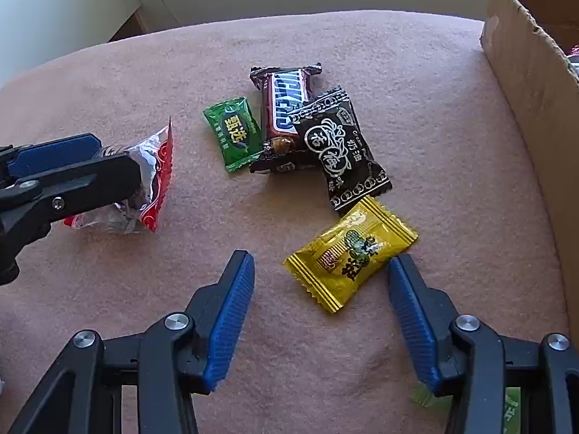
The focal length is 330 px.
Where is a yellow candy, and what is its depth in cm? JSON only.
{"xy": [341, 259], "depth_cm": 11.7}
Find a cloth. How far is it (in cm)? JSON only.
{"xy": [315, 433], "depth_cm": 9.0}
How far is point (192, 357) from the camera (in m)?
0.068
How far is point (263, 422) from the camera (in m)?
0.094
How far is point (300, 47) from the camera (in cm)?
20.6
